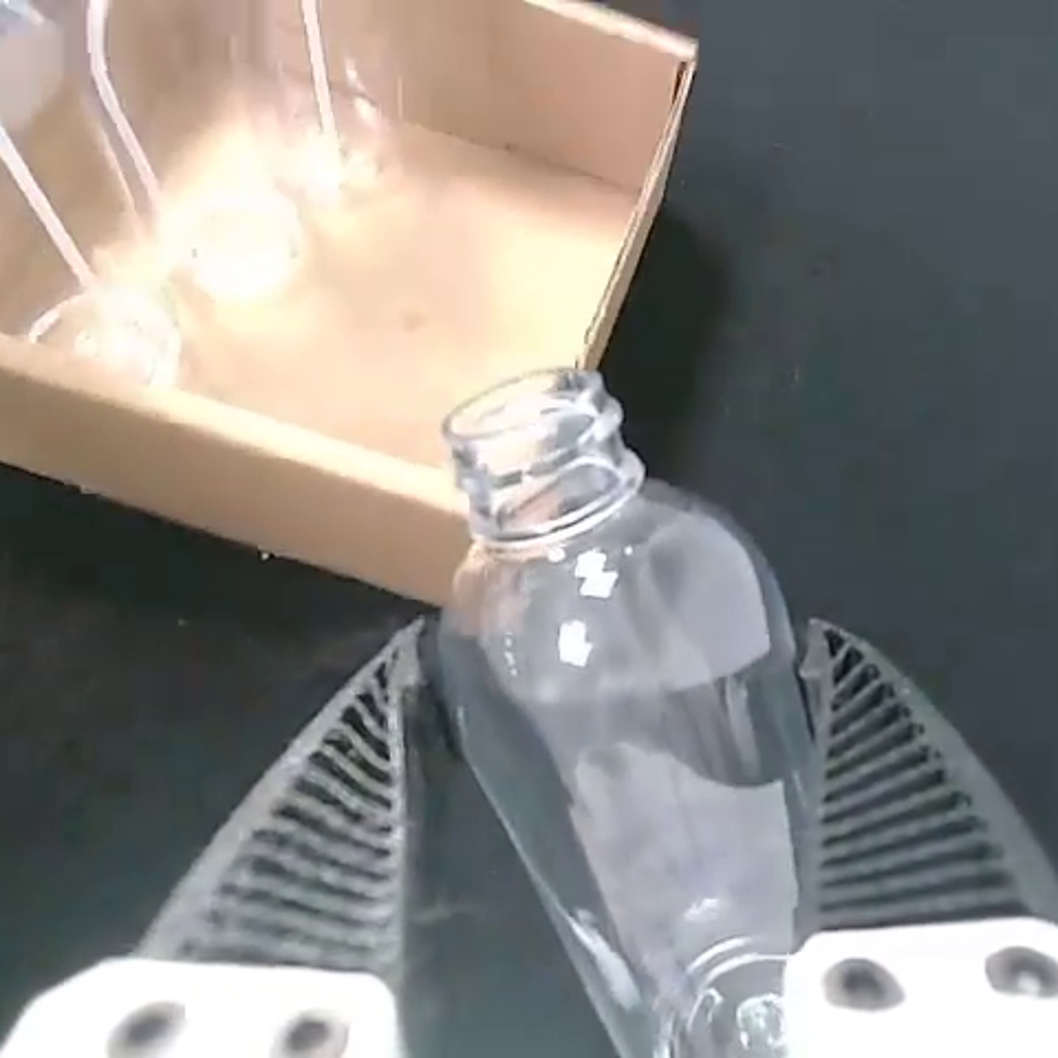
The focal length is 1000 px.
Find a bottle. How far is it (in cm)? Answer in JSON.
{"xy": [622, 682], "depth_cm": 11.4}
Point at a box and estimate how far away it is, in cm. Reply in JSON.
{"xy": [527, 115], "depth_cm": 28.5}
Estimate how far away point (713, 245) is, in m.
0.294
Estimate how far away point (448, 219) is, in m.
0.285
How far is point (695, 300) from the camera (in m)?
0.283
